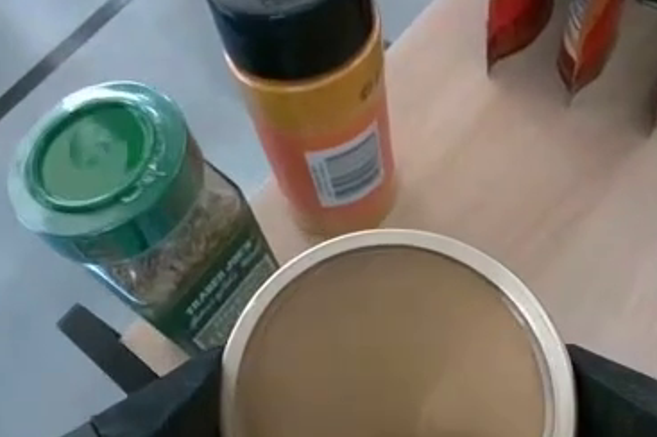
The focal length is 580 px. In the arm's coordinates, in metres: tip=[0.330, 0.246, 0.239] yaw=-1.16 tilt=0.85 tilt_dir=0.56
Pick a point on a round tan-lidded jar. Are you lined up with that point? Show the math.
Round tan-lidded jar: pixel (385, 389)
Going straight down, the gripper lands at: (384, 370)
Offset right in the picture ≈ 0.001 m
Offset up in the picture ≈ -0.006 m
Picture right, in the arm's axes = (cos(yaw), sin(yaw)) = (cos(-1.16), sin(-1.16)) = (0.399, -0.917)
Picture up, in the arm's axes = (-sin(yaw), cos(yaw)) = (0.917, 0.399)
Move = offset right × picture right + offset up × picture up = 0.001 × (0.399, -0.917) + (-0.006) × (0.917, 0.399) = (-0.005, -0.003) m
Target = tip + move = (0.330, 0.246) + (-0.005, -0.003) = (0.325, 0.243) m
Distance to move = √((-0.005)² + (-0.003)²) = 0.006 m
Lined up (within 0.02 m)? 0.006 < 0.02, so yes
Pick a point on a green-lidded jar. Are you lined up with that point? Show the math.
Green-lidded jar: pixel (122, 194)
Going straight down, the gripper lands at: (384, 370)
Offset right in the picture ≈ -0.055 m
Offset up in the picture ≈ 0.041 m
Picture right, in the arm's axes = (cos(yaw), sin(yaw)) = (cos(-1.16), sin(-1.16)) = (0.399, -0.917)
Picture up, in the arm's axes = (-sin(yaw), cos(yaw)) = (0.917, 0.399)
Move = offset right × picture right + offset up × picture up = -0.055 × (0.399, -0.917) + 0.041 × (0.917, 0.399) = (0.016, 0.067) m
Target = tip + move = (0.330, 0.246) + (0.016, 0.067) = (0.346, 0.313) m
Distance to move = √(0.016² + 0.067²) = 0.069 m
Lined up (within 0.02 m)? 0.069 ≥ 0.02, so no
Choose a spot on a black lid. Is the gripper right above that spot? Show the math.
Black lid: pixel (289, 11)
Going straight down, the gripper lands at: (384, 370)
Offset right in the picture ≈ -0.018 m
Offset up in the picture ≈ 0.089 m
Picture right, in the arm's axes = (cos(yaw), sin(yaw)) = (cos(-1.16), sin(-1.16)) = (0.399, -0.917)
Picture up, in the arm's axes = (-sin(yaw), cos(yaw)) = (0.917, 0.399)
Move = offset right × picture right + offset up × picture up = -0.018 × (0.399, -0.917) + 0.089 × (0.917, 0.399) = (0.074, 0.052) m
Target = tip + move = (0.330, 0.246) + (0.074, 0.052) = (0.404, 0.298) m
Distance to move = √(0.074² + 0.052²) = 0.090 m
Lined up (within 0.02 m)? 0.090 ≥ 0.02, so no
